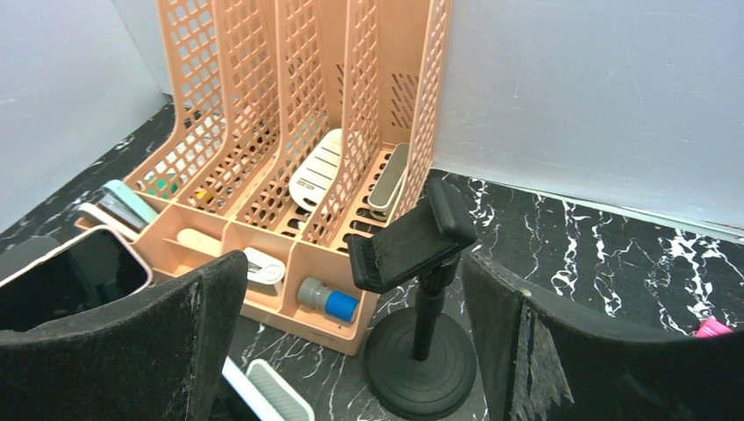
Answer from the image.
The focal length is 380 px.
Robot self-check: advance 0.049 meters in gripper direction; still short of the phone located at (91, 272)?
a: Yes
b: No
a
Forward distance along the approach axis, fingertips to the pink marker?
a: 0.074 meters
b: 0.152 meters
a
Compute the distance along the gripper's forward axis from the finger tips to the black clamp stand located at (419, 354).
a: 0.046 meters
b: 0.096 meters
a
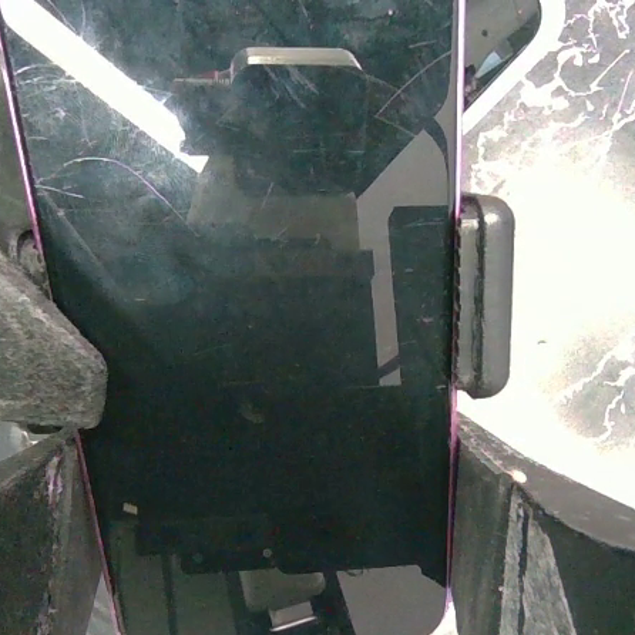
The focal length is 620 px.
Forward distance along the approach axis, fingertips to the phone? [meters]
0.006 meters
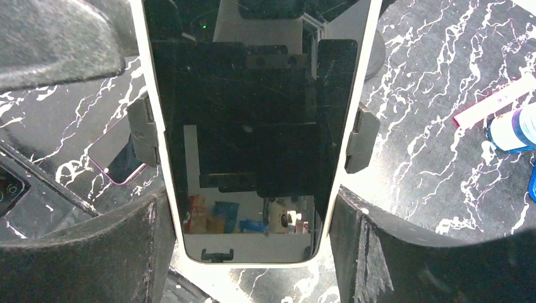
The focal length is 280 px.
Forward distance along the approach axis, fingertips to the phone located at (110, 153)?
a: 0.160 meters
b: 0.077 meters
a
